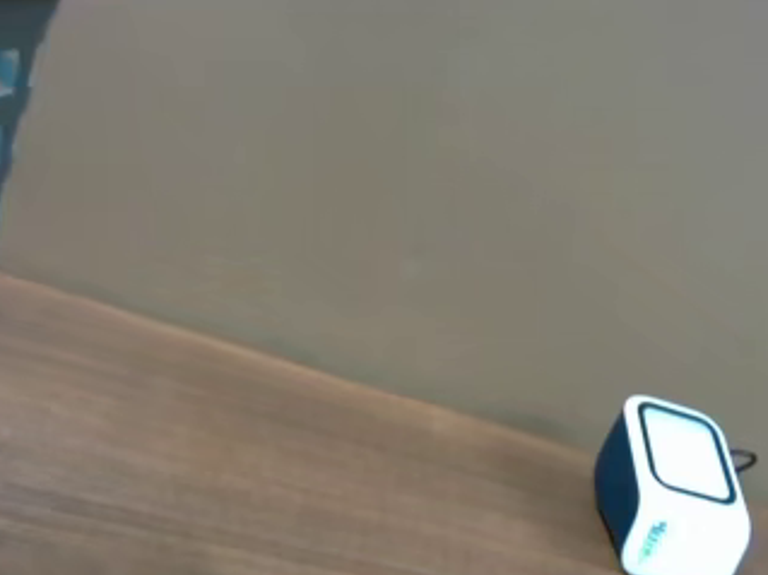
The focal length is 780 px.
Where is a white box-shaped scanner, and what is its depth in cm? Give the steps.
Position in the image: (668, 487)
Endpoints: (603, 515), (735, 476)
Apparent size = sqrt((735 - 603)**2 + (515 - 476)**2) = 138 px
Physical size ~ 10.0 cm
Depth = focal length * physical size / apparent size = 780 * 10.0 / 138 = 56.5 cm
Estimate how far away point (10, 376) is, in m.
0.51
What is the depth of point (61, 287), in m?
0.64
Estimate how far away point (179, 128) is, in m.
0.59
